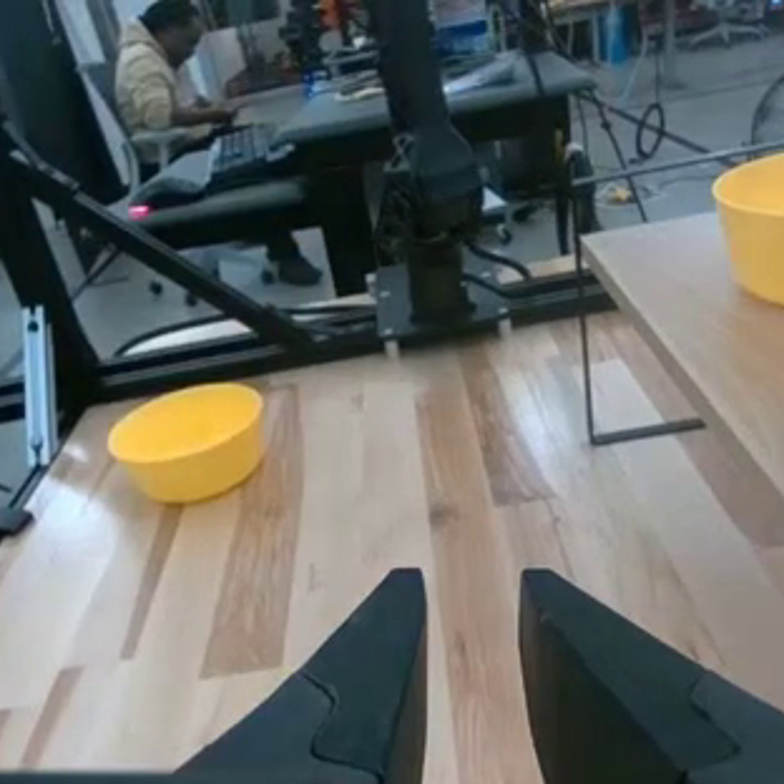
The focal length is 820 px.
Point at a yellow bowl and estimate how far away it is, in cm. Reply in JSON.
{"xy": [192, 456], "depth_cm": 57.6}
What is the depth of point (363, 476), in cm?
59.5
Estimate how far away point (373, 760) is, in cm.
6.0
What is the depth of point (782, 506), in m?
0.255
